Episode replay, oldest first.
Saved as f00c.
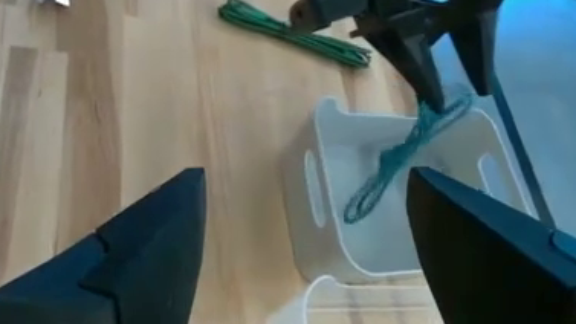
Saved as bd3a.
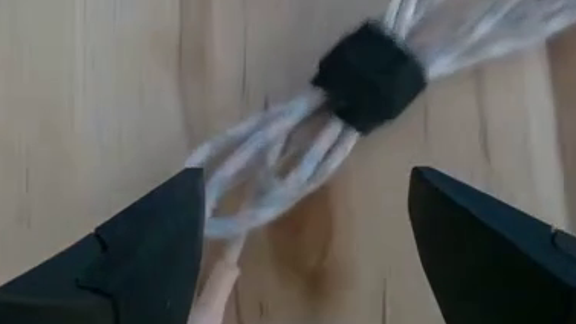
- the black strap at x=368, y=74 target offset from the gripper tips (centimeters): 1 to the right, 2 up, 2 forward
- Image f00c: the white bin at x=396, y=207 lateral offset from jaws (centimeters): 11 to the right
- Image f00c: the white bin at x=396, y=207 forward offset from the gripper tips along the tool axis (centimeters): 30
